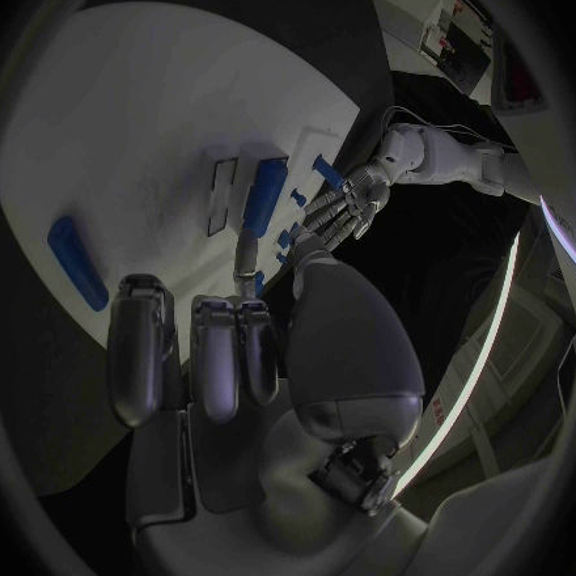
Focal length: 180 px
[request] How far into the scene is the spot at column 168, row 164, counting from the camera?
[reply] Estimated at 3.0 in.
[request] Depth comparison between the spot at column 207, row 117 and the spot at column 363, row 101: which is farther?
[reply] The farther one is the spot at column 363, row 101.
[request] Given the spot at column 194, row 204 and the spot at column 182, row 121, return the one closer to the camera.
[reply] The spot at column 182, row 121 is nearer the lens.
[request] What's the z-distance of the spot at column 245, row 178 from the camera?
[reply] It's 5.2 in away.
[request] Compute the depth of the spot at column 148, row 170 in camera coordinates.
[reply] Close to 2.7 in.
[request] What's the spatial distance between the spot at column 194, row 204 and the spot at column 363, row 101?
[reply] About 13.1 in, straight-line.
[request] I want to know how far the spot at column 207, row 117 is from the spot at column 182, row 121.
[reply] 0.7 in
